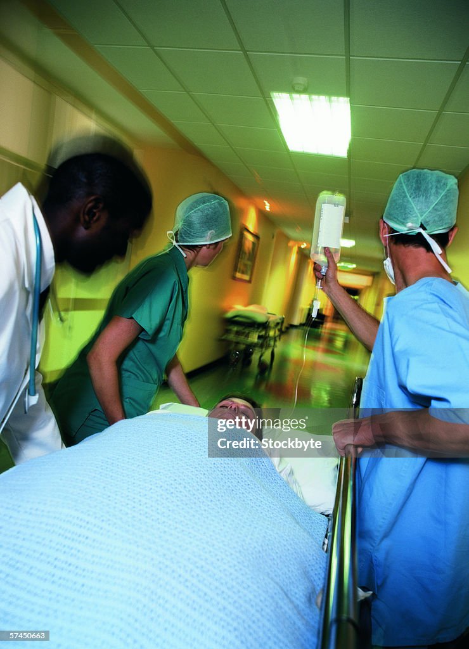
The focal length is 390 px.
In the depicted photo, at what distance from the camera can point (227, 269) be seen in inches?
247

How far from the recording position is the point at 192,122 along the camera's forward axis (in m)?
3.79

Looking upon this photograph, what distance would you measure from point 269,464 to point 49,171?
1.05 metres

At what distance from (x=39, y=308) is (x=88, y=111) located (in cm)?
305

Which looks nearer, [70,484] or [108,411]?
[70,484]

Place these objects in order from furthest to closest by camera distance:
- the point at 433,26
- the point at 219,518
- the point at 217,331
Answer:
the point at 217,331 > the point at 433,26 > the point at 219,518

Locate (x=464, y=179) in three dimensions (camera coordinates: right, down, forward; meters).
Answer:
(2.18, -1.37, 3.69)

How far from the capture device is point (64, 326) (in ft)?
11.9

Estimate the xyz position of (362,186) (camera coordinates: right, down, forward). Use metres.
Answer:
(1.57, -1.68, 4.77)

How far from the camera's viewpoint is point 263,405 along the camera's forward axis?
4.49 m

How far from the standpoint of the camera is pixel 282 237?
1009cm

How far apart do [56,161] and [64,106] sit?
8.52 feet

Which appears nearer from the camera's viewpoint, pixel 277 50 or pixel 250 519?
pixel 250 519

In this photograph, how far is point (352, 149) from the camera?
3682 mm

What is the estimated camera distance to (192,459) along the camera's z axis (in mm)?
1050

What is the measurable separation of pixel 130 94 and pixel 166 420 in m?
3.13

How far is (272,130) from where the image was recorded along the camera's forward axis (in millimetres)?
3660

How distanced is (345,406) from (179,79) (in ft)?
13.2

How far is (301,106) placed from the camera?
304 cm

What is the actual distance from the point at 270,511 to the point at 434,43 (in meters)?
2.43

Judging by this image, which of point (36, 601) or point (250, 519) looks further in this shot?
point (250, 519)

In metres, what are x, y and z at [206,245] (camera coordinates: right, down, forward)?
(-0.12, -0.34, 1.70)

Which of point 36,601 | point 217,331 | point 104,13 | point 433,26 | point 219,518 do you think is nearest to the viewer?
point 36,601
